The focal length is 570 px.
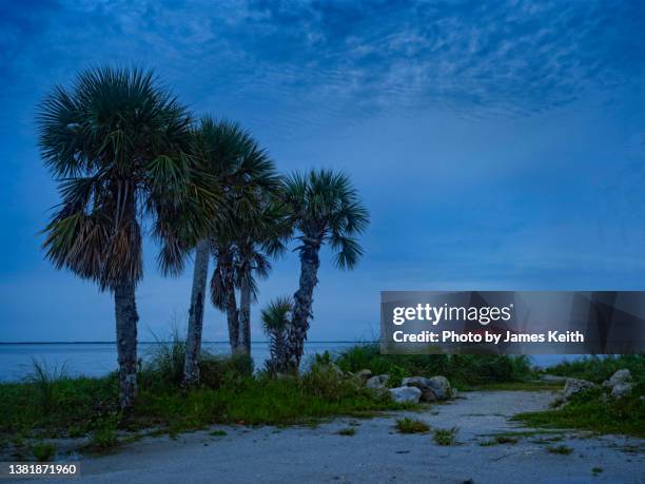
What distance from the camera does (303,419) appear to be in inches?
474

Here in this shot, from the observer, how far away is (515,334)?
23.3 m

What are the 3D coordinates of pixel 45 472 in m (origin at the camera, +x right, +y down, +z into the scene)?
(-3.77, 3.15, 7.83)

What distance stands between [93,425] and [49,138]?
21.6ft

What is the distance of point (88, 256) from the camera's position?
40.6 feet

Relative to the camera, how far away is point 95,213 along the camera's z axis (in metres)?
12.9

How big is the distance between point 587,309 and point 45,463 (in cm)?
2095

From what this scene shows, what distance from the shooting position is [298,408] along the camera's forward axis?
497 inches

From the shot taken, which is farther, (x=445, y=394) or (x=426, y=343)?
(x=426, y=343)

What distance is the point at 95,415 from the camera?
12141 millimetres

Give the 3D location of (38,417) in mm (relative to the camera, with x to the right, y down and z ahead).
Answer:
(-6078, 3744, 12289)

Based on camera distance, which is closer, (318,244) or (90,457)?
(90,457)

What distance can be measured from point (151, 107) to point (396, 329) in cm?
1293

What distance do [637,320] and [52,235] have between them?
68.5 feet

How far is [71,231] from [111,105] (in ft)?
9.49

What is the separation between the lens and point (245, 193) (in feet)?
53.8

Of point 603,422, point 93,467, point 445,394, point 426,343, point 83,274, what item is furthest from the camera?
point 426,343

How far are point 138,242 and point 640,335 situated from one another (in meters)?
19.3

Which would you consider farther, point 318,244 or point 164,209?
point 318,244

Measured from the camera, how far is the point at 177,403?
12969 mm

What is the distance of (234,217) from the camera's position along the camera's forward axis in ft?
55.4

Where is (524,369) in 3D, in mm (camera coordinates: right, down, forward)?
(8313, 5253, 23656)

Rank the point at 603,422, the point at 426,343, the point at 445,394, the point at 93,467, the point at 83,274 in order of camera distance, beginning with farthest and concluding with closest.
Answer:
the point at 426,343
the point at 445,394
the point at 83,274
the point at 603,422
the point at 93,467
